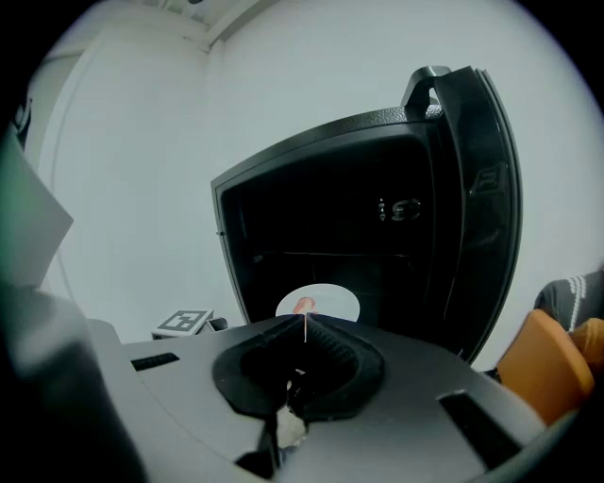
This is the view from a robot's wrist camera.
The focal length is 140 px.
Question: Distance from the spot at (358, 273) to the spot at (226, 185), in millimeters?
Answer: They're about 450 mm apart.

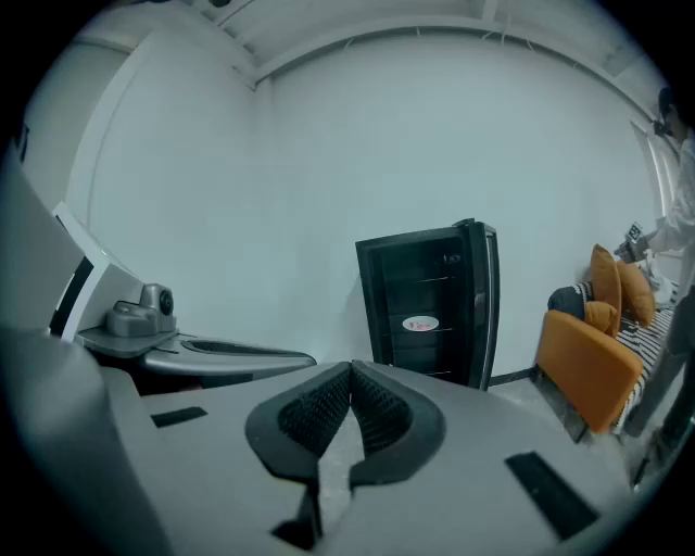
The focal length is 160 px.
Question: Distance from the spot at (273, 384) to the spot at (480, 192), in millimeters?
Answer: They're about 1067 mm apart.

